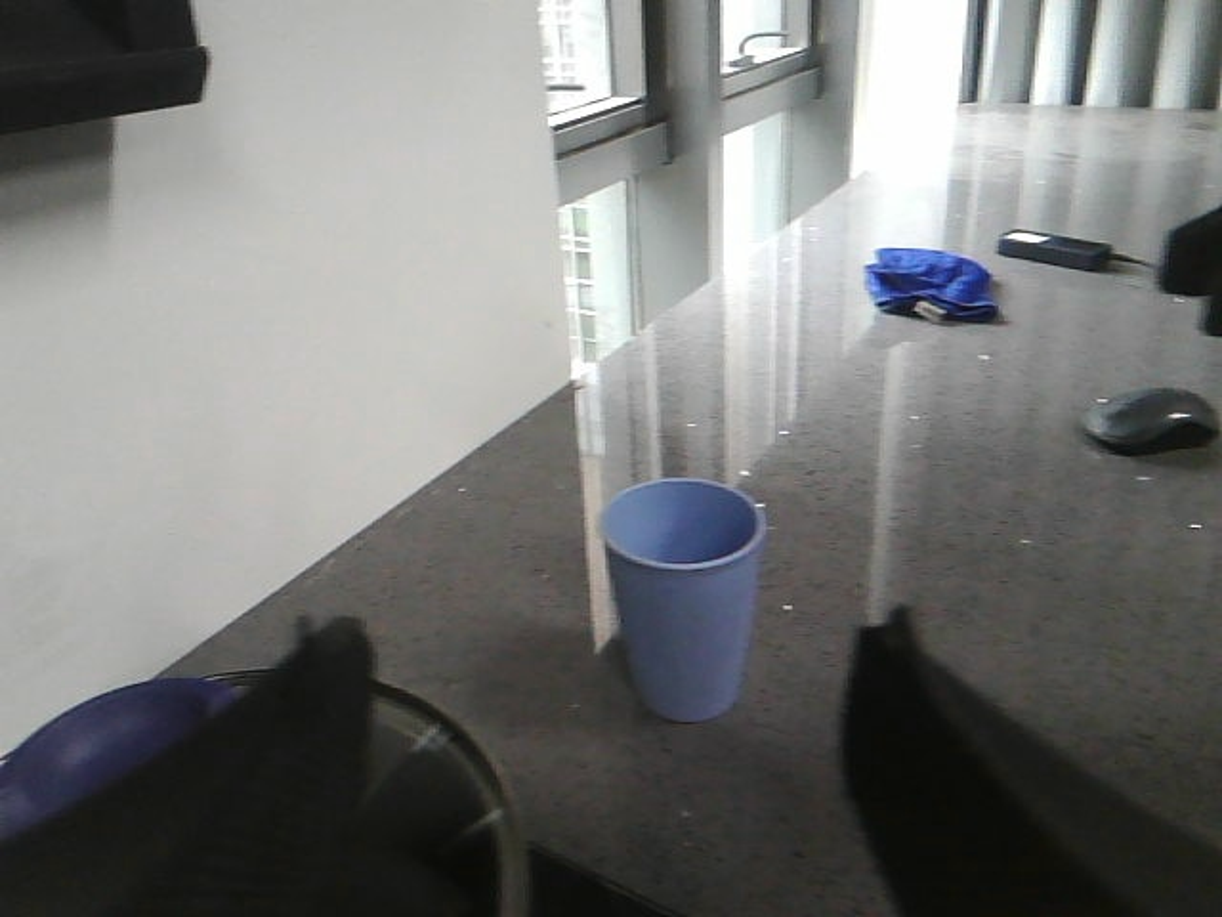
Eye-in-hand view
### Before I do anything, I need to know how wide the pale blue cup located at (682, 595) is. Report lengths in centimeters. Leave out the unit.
6.9

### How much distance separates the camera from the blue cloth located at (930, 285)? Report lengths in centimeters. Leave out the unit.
101.2

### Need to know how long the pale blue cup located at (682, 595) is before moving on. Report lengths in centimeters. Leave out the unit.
12.4

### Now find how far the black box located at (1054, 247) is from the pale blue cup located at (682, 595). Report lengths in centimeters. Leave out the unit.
90.9

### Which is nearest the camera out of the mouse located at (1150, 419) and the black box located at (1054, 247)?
mouse

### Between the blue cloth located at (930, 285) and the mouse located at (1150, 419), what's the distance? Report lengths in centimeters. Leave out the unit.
33.9

